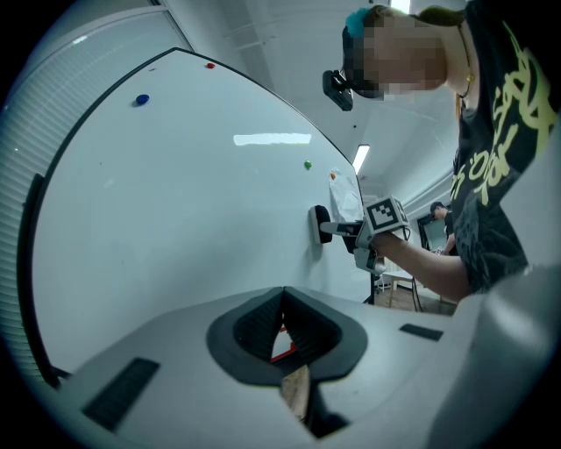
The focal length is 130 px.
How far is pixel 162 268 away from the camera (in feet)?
0.498

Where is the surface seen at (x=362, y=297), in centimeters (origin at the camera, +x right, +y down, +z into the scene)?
(39.8, 37.6, 54.1)

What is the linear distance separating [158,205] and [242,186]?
0.162 metres

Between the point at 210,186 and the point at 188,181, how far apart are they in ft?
0.133

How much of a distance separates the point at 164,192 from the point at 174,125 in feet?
0.512

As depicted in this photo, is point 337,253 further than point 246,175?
Yes

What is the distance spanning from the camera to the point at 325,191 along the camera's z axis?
0.496 meters

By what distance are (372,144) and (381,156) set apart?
524 mm

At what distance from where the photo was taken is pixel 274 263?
0.279 meters

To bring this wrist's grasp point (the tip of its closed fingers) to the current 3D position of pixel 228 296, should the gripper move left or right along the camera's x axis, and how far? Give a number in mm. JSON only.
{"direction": "left", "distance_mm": 101}

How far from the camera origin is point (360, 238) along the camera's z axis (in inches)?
9.98

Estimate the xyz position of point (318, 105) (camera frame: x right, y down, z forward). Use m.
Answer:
(0.714, -2.244, 2.024)

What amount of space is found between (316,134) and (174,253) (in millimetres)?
746

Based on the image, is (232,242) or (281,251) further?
(281,251)

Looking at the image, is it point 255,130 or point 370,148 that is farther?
point 370,148

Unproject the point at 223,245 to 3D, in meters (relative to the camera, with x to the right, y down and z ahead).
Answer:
(-0.103, 0.041, 0.221)

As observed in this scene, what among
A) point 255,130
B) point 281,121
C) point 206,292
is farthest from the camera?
point 281,121

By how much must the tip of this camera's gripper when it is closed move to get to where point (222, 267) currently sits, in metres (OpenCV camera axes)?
(-0.110, 0.025, 0.101)

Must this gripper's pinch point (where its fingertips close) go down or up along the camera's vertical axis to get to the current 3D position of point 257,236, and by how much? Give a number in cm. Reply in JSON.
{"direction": "up", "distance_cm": 2.3}

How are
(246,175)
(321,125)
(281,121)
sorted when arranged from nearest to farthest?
1. (246,175)
2. (281,121)
3. (321,125)

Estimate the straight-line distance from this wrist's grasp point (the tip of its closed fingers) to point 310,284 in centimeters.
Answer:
26.3

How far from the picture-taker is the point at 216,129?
256mm

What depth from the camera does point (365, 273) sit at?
0.610 metres

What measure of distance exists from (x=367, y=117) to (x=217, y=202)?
10.760 feet

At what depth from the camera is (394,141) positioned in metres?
2.253

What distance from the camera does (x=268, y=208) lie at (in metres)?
0.302

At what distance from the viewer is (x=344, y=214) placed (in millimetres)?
533
